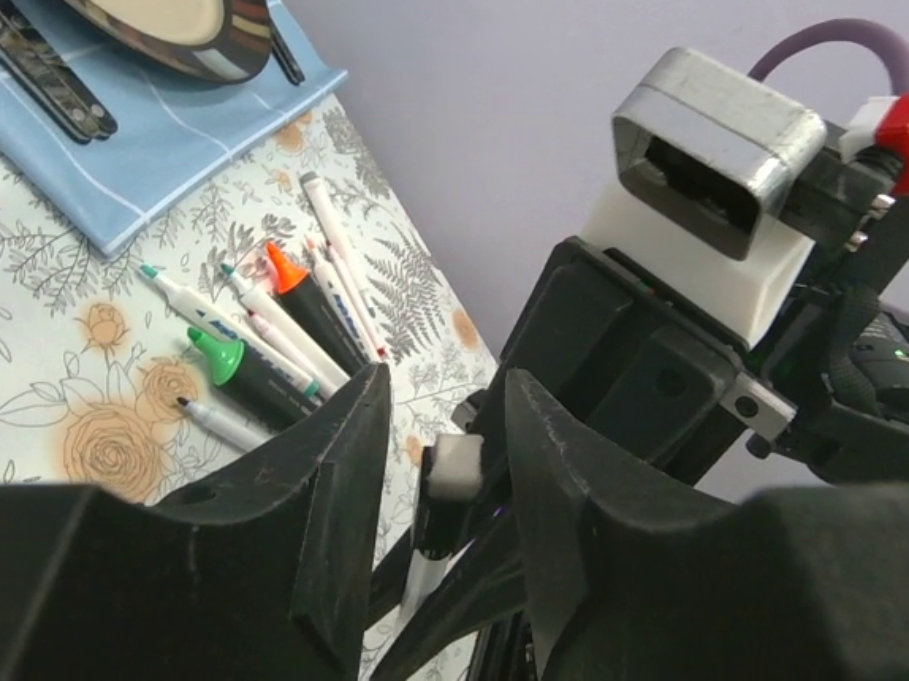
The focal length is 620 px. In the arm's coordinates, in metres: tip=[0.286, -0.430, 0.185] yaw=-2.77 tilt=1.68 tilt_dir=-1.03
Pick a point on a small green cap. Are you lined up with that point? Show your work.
Small green cap: pixel (222, 355)
Going straight down, the gripper lands at: (50, 571)
Offset right in the picture ≈ 0.016 m
Offset up in the picture ≈ 0.109 m
Picture right, in the arm's axes = (cos(yaw), sin(yaw)) = (cos(-2.77), sin(-2.77)) = (-0.932, -0.363)
Picture up, in the arm's axes = (-sin(yaw), cos(yaw)) = (0.363, -0.932)
Move = offset right × picture right + offset up × picture up = 0.016 × (-0.932, -0.363) + 0.109 × (0.363, -0.932) = (0.025, -0.107) m
Target = tip + move = (0.286, -0.430) + (0.025, -0.107) = (0.311, -0.537) m
Distance to move = √(0.025² + (-0.107)²) = 0.110 m
Lined up (within 0.02 m)? 0.110 ≥ 0.02, so no
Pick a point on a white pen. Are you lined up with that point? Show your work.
White pen: pixel (314, 360)
Going straight down, the gripper lands at: (50, 571)
Offset right in the picture ≈ 0.069 m
Offset up in the picture ≈ 0.152 m
Picture right, in the arm's axes = (cos(yaw), sin(yaw)) = (cos(-2.77), sin(-2.77)) = (-0.932, -0.363)
Picture up, in the arm's axes = (-sin(yaw), cos(yaw)) = (0.363, -0.932)
Move = offset right × picture right + offset up × picture up = 0.069 × (-0.932, -0.363) + 0.152 × (0.363, -0.932) = (-0.009, -0.167) m
Target = tip + move = (0.286, -0.430) + (-0.009, -0.167) = (0.277, -0.597) m
Distance to move = √((-0.009)² + (-0.167)²) = 0.167 m
Lined up (within 0.02 m)? 0.167 ≥ 0.02, so no
